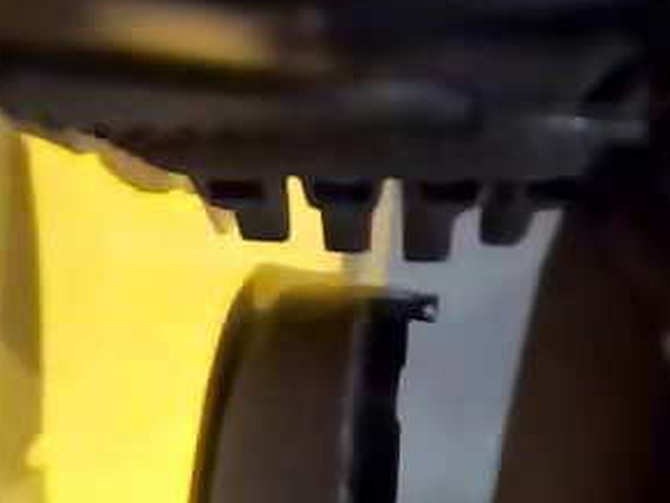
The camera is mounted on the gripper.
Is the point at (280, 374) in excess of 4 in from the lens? yes
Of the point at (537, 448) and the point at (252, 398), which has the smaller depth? point at (537, 448)
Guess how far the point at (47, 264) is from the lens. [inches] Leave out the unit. 4.3
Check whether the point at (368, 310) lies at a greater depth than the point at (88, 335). yes
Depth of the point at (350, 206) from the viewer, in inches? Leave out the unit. 4.5
